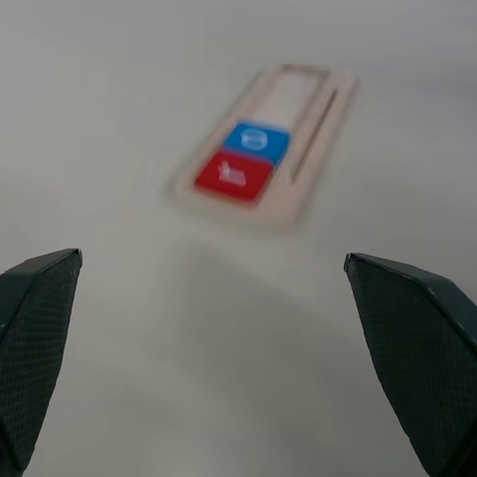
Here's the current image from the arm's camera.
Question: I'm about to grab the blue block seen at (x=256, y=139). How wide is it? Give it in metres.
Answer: ~0.031 m.

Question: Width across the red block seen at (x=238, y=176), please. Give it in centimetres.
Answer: ~3.2 cm.

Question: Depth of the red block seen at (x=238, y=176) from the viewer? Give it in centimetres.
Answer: ~19.3 cm.

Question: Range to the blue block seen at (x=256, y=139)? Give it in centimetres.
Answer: ~20.9 cm.

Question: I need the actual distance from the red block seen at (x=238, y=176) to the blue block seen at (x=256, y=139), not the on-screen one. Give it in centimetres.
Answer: ~3.0 cm.

